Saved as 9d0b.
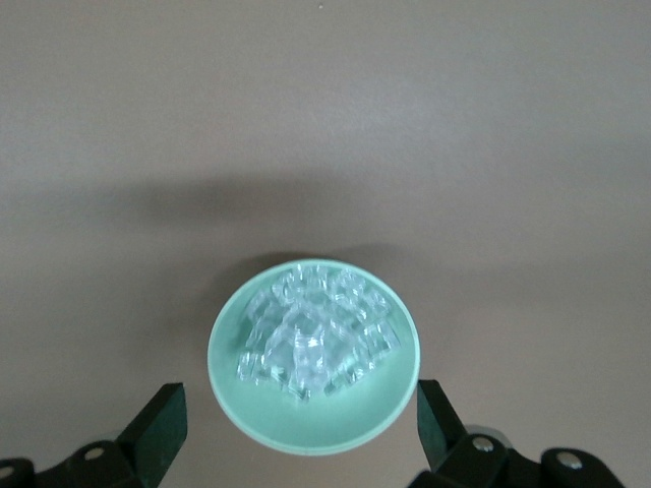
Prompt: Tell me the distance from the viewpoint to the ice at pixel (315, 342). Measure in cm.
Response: About 27.1 centimeters

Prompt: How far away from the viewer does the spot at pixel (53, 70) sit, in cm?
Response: About 25.7 centimeters

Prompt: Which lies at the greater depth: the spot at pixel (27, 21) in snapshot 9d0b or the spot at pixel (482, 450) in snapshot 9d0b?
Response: The spot at pixel (27, 21) in snapshot 9d0b

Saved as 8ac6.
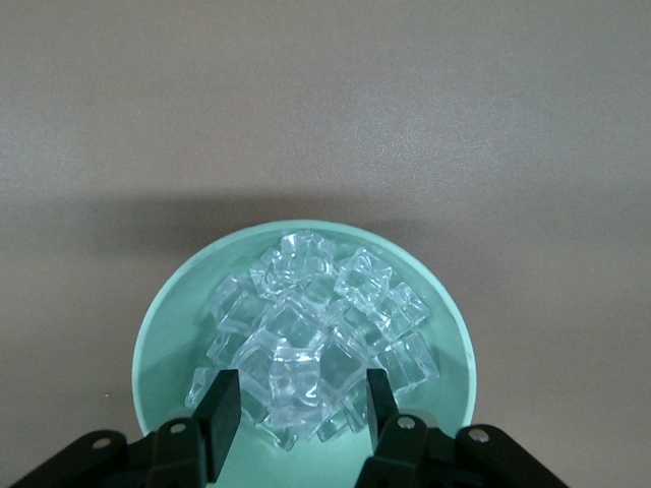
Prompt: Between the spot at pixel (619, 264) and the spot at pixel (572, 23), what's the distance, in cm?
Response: About 11.9 centimeters

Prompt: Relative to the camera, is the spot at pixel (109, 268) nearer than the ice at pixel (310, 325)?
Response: No

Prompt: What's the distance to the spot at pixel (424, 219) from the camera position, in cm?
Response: About 19.5 centimeters

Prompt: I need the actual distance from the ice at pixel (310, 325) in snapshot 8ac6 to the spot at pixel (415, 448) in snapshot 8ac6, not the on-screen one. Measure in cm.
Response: About 8.0 centimeters

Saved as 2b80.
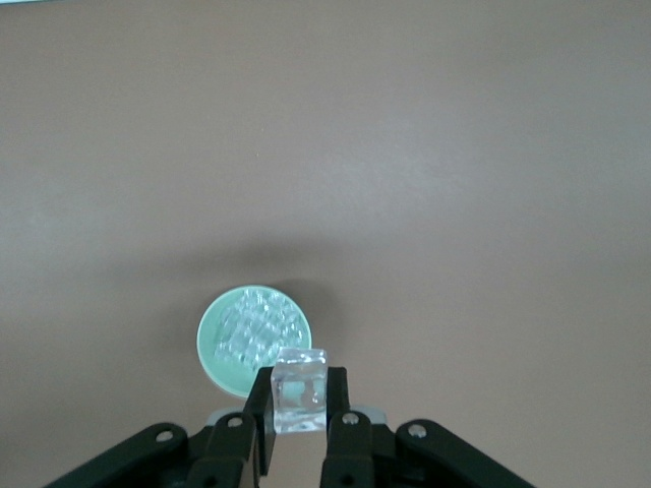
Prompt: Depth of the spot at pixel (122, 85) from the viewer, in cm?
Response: About 48.8 centimeters

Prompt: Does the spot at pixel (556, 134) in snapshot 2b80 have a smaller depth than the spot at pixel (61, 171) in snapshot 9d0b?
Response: No

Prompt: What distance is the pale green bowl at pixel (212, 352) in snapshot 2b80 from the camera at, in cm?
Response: About 48.0 centimeters

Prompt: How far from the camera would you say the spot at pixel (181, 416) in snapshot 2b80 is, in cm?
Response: About 52.2 centimeters

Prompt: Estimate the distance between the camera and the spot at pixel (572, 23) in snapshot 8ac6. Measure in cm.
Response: About 18.0 centimeters

